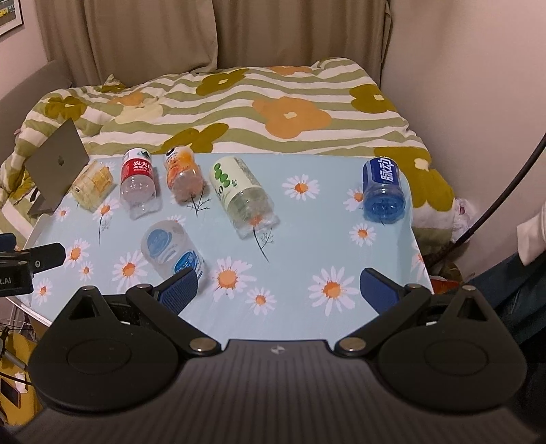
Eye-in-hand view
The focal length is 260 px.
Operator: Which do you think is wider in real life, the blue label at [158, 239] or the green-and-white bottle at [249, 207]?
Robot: The green-and-white bottle.
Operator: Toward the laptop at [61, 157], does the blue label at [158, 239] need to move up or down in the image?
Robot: Up.
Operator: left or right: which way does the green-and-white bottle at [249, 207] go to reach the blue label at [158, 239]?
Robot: Left.
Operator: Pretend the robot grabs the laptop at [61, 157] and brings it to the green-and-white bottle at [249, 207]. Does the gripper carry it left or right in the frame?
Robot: Right.
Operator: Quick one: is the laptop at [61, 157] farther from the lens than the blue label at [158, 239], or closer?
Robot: Farther.
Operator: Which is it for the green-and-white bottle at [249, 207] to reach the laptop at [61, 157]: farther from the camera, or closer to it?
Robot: Farther.
